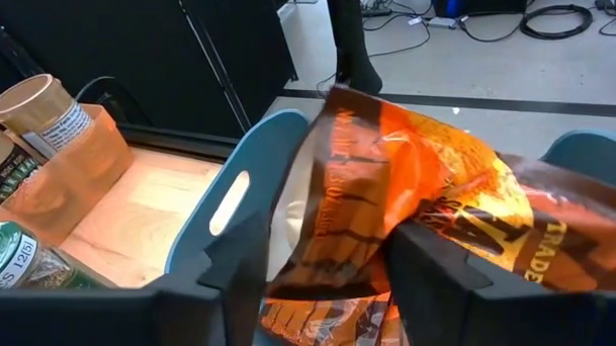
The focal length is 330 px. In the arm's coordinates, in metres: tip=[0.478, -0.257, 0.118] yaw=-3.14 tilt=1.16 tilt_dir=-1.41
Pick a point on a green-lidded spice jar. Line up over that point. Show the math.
Green-lidded spice jar: pixel (12, 263)
Where the gripper would land: (325, 221)
Offset right in the image: about -0.164 m
Offset up in the image: about 0.013 m (as if seen from straight overhead; perspective puts the point's pixel below the landing spot)
Image right, in the arm's axes = (cos(yaw), sin(yaw)) = (cos(-3.14), sin(-3.14)) = (-1.000, -0.002)
Image up, in the arm's axes = (-sin(yaw), cos(yaw)) = (0.002, -1.000)
Move = offset right * image right + offset up * image up = -0.164 * (-1.000, -0.002) + 0.013 * (0.002, -1.000) = (0.164, -0.013) m
Goal = tip + move = (0.478, -0.257) + (0.164, -0.013) = (0.642, -0.270) m
Distance to move = sqrt(0.164^2 + (-0.013)^2) = 0.165 m
Lined up before the move (within 0.02 m)? 0.165 >= 0.02, so no
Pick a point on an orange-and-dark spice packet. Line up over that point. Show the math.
Orange-and-dark spice packet: pixel (404, 169)
Where the gripper would land: (325, 221)
Offset right in the image: about 0.027 m
Offset up in the image: about -0.002 m
Image right, in the arm's axes = (cos(yaw), sin(yaw)) = (cos(-3.14), sin(-3.14)) = (-1.000, -0.002)
Image up, in the arm's axes = (-sin(yaw), cos(yaw)) = (0.002, -1.000)
Move = offset right * image right + offset up * image up = 0.027 * (-1.000, -0.002) + (-0.002) * (0.002, -1.000) = (-0.027, 0.002) m
Goal = tip + move = (0.478, -0.257) + (-0.027, 0.002) = (0.451, -0.255) m
Distance to move = sqrt((-0.027)^2 + 0.002^2) = 0.027 m
Lined up before the move (within 0.02 m)? 0.027 >= 0.02, so no
